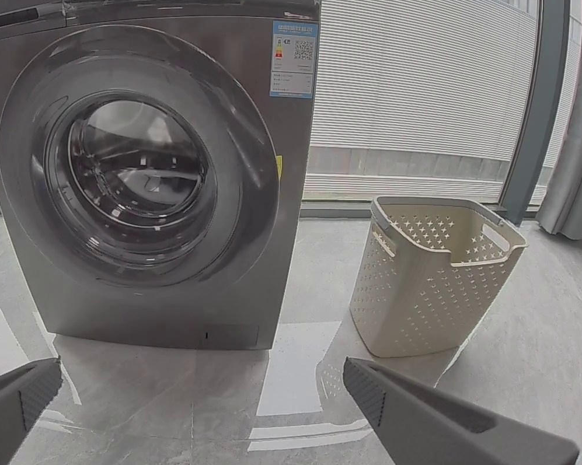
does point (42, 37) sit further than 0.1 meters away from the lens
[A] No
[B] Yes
[B] Yes
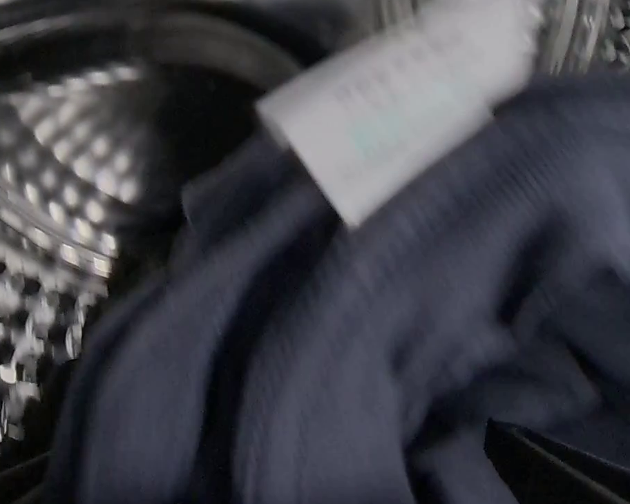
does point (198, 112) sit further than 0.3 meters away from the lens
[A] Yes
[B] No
[B] No
